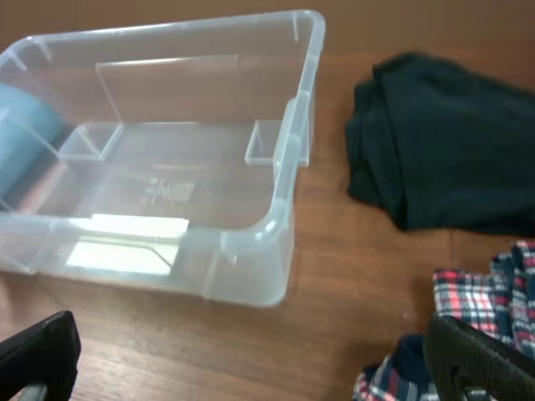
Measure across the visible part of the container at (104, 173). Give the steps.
Actual span ≈ 28.2 cm
Edges: (90, 280), (125, 28)
Span in pixels = √((125 - 90)² + (280 - 28)²) = 254 px
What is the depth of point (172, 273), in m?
0.29
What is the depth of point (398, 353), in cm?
22.3
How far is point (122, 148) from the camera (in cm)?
48.8
